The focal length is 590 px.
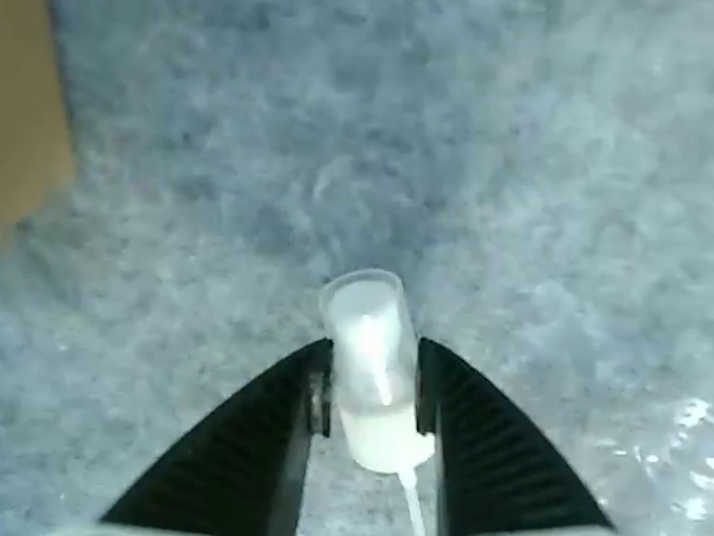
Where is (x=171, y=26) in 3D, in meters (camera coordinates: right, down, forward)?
(-0.033, -0.043, 0.106)

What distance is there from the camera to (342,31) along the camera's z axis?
10.1 centimetres

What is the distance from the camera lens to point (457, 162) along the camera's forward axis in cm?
11.1

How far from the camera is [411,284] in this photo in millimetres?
128

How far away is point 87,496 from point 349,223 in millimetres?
139

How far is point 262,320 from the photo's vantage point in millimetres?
142

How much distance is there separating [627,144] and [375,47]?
48mm

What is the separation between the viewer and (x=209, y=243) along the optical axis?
0.432 feet

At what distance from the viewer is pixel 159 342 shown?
0.497 feet

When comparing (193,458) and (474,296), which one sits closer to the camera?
(193,458)

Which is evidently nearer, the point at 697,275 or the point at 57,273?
the point at 697,275

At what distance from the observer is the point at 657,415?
0.138 m

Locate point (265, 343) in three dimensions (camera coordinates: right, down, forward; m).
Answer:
(-0.022, 0.018, 0.146)

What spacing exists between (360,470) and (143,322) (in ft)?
0.234

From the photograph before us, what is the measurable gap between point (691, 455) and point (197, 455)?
12.0cm

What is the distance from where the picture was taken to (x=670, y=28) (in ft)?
0.300

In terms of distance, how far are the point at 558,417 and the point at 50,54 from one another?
134mm

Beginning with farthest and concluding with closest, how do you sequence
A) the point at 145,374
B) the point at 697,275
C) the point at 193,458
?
1. the point at 145,374
2. the point at 697,275
3. the point at 193,458

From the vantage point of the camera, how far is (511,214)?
11.5cm

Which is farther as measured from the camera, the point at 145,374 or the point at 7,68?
the point at 145,374

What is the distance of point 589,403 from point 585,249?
4.4 centimetres

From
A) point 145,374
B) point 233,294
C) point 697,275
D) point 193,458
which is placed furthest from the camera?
point 145,374

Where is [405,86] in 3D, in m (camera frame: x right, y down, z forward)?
(0.009, -0.033, 0.104)
